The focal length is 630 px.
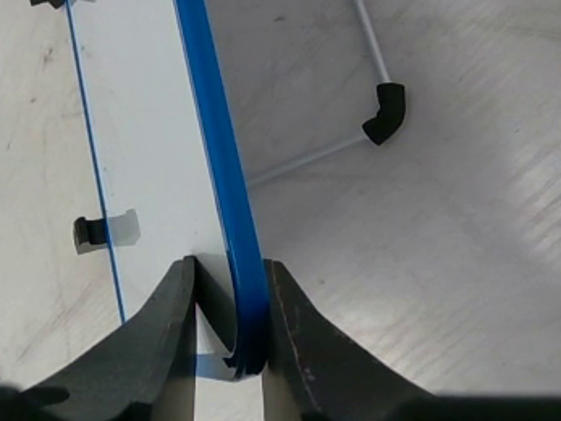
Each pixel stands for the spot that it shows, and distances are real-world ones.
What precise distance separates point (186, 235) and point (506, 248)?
140 mm

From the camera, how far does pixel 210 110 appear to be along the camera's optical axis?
0.403 ft

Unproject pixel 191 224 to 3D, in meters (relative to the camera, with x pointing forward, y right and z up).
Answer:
(0.142, -0.020, -0.003)

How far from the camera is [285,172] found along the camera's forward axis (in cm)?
28.6

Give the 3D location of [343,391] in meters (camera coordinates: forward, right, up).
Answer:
(0.076, 0.007, -0.022)

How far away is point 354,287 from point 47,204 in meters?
0.197

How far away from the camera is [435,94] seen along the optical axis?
0.254 m

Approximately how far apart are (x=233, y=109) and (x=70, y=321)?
6.16 inches

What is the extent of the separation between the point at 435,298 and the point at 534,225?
4.6cm

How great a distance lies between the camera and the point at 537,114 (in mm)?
236

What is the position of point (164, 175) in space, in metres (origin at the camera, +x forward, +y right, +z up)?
(0.163, -0.030, 0.009)

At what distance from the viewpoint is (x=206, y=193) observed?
127mm

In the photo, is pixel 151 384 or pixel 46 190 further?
pixel 46 190

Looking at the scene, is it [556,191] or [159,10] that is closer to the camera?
[159,10]

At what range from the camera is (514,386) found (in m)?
0.238

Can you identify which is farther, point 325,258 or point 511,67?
point 325,258

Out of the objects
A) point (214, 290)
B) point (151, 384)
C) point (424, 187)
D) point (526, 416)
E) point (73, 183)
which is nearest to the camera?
point (526, 416)

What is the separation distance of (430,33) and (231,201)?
0.167m

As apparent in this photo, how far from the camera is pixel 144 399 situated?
7.1 cm

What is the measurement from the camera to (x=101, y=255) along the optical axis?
13.43 inches

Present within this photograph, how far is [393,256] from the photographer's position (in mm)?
261

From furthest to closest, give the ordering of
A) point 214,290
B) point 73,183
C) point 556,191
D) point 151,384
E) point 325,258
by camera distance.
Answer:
point 73,183, point 325,258, point 556,191, point 214,290, point 151,384
